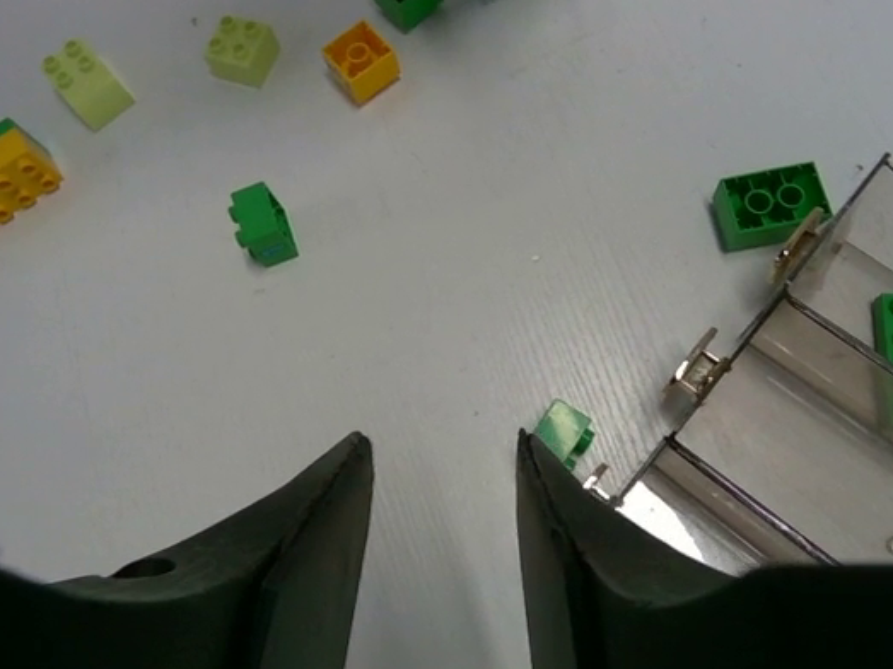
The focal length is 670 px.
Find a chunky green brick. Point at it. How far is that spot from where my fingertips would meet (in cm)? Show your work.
Where the fingertips would meet: at (443, 450), depth ≈ 14.9 cm
Chunky green brick: at (762, 207), depth ≈ 34.1 cm
Ahead = object depth - fingertip depth = 34.1 - 14.9 = 19.2 cm
Right of the fingertips ≈ 15.5 cm
Down from the fingertips ≈ -10.3 cm
Distance = sqrt(ahead^2 + right^2 + down^2) = sqrt(19.2^2 + 15.5^2 + (-10.3)^2) = 26.7 cm
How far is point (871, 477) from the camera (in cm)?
31.1
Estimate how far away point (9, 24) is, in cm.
44.4
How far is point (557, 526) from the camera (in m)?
0.094
